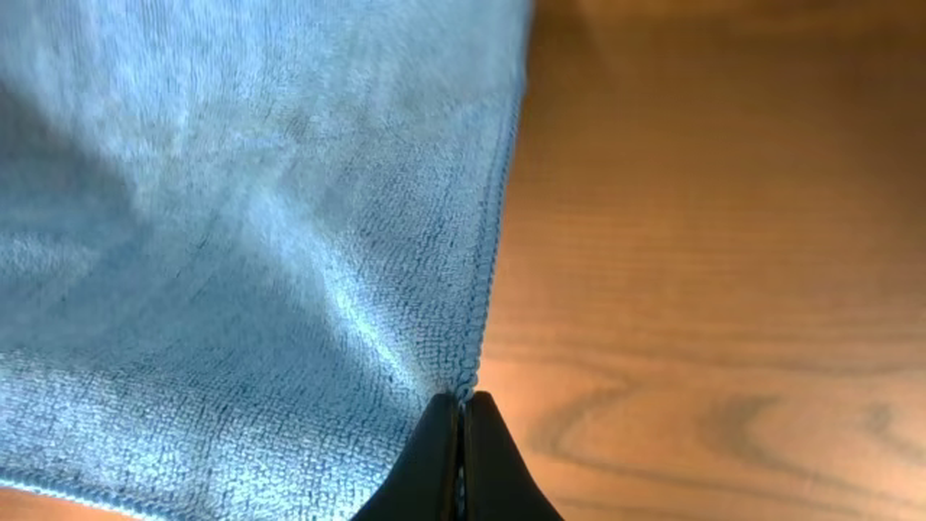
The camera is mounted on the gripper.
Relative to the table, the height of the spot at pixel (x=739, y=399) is 0 mm.
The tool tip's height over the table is 148 mm.
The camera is 236 mm above the table.
